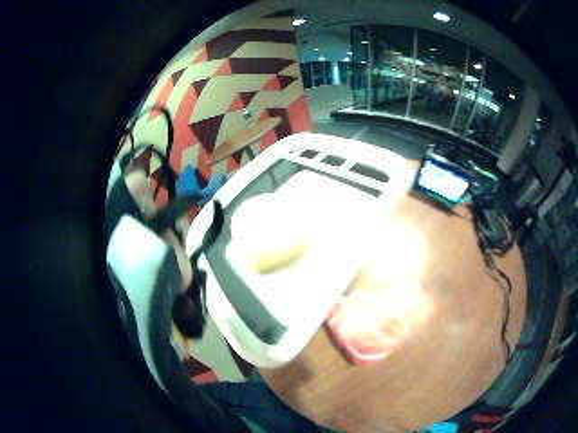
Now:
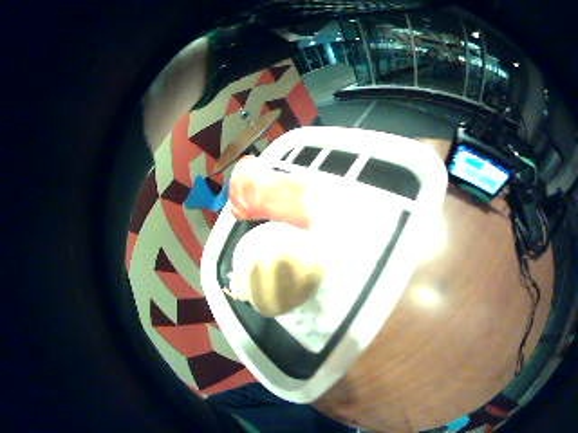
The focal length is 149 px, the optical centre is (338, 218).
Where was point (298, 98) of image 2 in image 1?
[298, 111]
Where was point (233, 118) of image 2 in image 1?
[235, 116]
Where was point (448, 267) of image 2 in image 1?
[417, 257]
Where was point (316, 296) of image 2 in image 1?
[305, 266]
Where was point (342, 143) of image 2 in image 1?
[339, 152]
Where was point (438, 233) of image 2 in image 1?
[408, 231]
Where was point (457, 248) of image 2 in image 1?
[425, 243]
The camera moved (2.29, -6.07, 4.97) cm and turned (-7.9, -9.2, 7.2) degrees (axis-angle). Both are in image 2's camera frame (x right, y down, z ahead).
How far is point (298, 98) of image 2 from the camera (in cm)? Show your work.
In image 1: (298, 111)
Lens distortion: too large to triangulate
Depth ~ 139.1 cm
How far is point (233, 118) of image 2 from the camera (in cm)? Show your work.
In image 1: (235, 116)
Lens distortion: too large to triangulate
Depth ~ 129.9 cm
